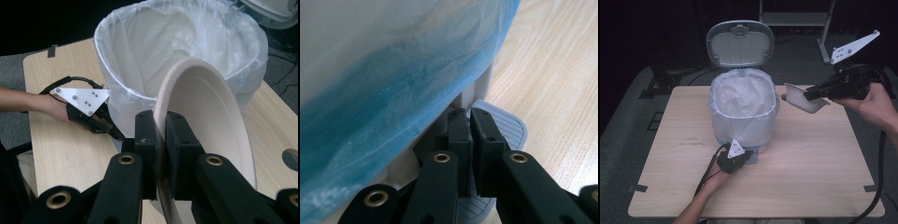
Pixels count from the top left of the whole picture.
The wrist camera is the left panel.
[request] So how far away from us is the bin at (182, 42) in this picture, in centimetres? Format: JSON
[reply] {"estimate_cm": 37.5}
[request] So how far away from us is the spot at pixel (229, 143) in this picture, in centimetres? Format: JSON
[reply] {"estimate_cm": 20.5}
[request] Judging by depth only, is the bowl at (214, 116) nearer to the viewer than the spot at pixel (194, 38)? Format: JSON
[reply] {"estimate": true}
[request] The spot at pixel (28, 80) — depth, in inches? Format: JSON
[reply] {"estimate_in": 21.1}
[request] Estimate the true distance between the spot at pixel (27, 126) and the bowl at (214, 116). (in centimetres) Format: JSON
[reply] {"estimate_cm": 126.7}
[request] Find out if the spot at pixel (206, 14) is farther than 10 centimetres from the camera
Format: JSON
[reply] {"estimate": true}
